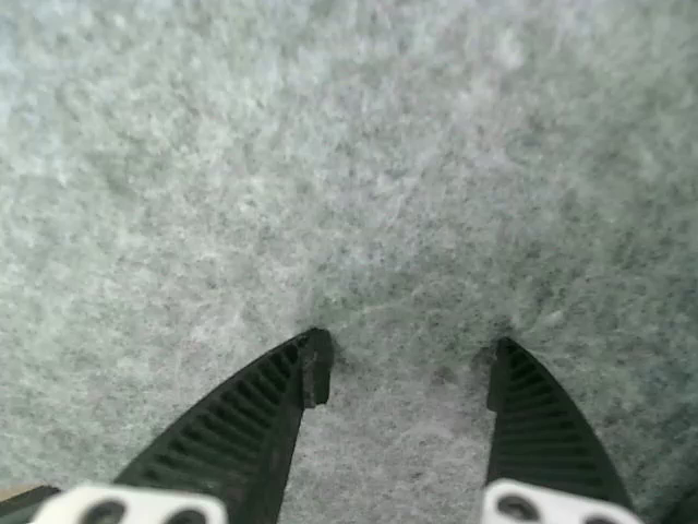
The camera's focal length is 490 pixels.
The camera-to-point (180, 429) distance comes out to 8.8 cm.
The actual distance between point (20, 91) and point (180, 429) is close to 8.3 cm.
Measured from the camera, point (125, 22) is 10.3 cm away.
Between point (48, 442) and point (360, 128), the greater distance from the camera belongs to point (48, 442).
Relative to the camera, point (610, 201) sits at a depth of 12.0 cm.
